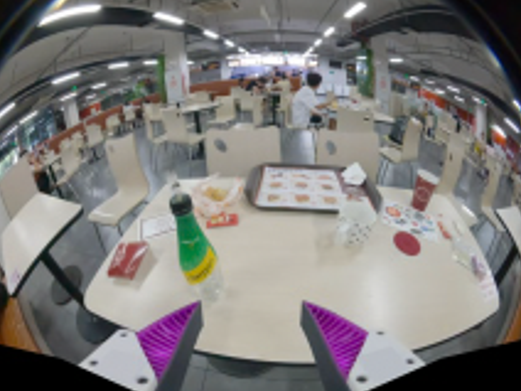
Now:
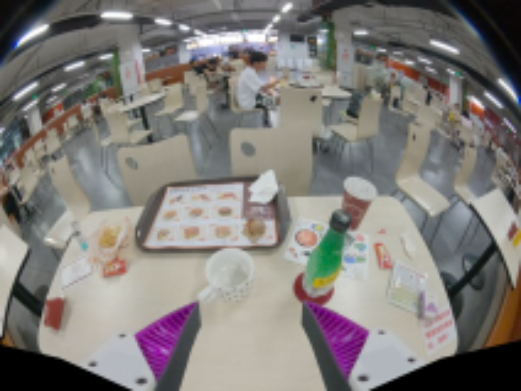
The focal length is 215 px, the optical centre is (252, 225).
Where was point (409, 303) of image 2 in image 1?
[466, 262]
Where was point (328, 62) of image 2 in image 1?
[366, 90]
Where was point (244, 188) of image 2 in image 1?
[336, 174]
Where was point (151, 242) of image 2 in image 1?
[262, 202]
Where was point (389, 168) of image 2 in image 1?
hidden
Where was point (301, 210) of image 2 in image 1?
[383, 194]
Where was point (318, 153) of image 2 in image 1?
hidden
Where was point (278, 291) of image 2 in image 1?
[385, 243]
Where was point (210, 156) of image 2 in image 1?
hidden
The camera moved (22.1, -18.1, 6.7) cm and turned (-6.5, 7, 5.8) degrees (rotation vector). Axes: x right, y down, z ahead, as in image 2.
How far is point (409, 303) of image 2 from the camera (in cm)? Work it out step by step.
Same point in image 1: (466, 262)
Lens distortion: too large to triangulate
Estimated depth ≈ 37.5 cm
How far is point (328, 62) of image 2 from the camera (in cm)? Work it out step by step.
Same point in image 1: (366, 90)
Lens distortion: too large to triangulate
Estimated depth ≈ 461.1 cm
